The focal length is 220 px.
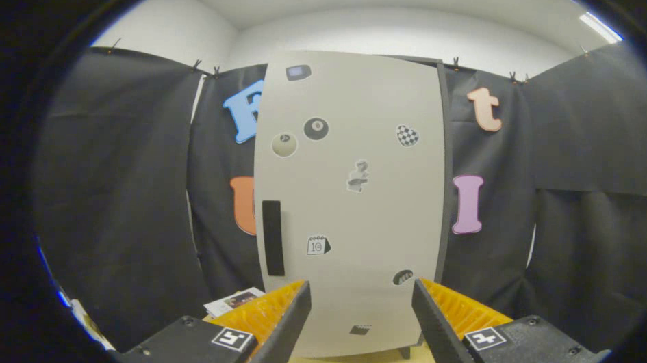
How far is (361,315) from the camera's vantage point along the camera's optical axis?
345mm

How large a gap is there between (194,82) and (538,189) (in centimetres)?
203.7

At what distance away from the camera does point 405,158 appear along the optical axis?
354 millimetres

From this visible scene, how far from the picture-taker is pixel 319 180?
336 mm

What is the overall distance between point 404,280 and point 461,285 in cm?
78.2

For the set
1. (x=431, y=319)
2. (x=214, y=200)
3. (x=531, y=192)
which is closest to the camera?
(x=431, y=319)

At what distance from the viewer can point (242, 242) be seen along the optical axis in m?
1.074

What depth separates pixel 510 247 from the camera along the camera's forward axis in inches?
29.62

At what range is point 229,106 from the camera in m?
1.180

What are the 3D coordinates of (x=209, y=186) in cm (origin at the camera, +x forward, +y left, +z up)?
(113.7, 63.5, -1.9)

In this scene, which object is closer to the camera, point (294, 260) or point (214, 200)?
point (294, 260)

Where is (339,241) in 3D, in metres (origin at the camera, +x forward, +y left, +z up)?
(0.340, -0.023, -0.108)

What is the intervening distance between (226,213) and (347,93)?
1.008 meters

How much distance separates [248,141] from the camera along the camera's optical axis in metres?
1.136

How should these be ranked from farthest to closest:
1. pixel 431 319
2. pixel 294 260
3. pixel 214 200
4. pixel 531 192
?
pixel 214 200, pixel 531 192, pixel 294 260, pixel 431 319

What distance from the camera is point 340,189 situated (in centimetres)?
34.0

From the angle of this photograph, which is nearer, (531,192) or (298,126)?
(298,126)

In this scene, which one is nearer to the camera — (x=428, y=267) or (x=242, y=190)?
(x=428, y=267)

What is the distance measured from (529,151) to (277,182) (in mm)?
1139

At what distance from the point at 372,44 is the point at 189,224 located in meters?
1.539

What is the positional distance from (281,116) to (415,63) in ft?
0.949

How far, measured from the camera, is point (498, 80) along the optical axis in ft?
2.589

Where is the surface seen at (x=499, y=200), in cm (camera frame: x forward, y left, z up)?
(78.5, -78.9, -8.0)
